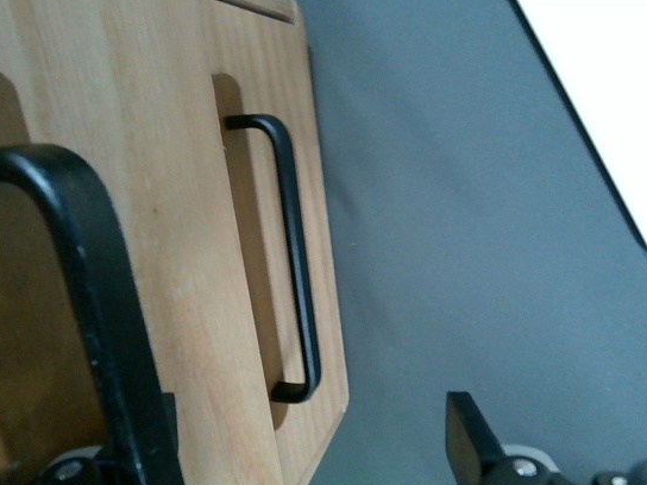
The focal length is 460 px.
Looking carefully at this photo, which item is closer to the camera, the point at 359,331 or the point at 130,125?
the point at 130,125

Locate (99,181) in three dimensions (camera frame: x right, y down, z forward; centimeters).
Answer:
(-4.7, -1.3, 9.7)

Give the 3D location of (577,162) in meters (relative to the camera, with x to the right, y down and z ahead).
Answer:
(0.172, -0.054, 0.304)

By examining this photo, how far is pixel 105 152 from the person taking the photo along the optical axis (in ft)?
0.469

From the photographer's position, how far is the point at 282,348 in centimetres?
29.3

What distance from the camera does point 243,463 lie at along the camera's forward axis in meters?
0.201

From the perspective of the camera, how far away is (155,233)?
0.161 meters

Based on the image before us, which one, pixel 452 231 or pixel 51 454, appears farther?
pixel 452 231

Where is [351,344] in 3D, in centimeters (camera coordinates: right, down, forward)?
(2.5, 9.2, 41.4)

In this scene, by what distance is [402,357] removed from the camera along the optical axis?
399mm

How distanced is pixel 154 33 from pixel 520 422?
382mm

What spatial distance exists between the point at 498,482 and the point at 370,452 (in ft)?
1.266

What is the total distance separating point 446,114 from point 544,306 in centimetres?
16.1

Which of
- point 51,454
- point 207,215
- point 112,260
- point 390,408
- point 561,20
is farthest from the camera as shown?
point 390,408

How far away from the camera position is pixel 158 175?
0.536 ft

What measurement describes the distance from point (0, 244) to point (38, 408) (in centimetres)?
4.6

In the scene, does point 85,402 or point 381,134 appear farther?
point 381,134

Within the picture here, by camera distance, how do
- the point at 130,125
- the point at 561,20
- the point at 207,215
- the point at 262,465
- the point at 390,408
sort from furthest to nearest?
the point at 390,408, the point at 561,20, the point at 262,465, the point at 207,215, the point at 130,125

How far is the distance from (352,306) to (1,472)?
0.304 metres

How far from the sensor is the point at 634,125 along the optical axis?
0.927ft

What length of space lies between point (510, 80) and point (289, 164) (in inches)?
6.83

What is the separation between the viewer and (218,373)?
188mm

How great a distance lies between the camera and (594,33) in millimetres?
276
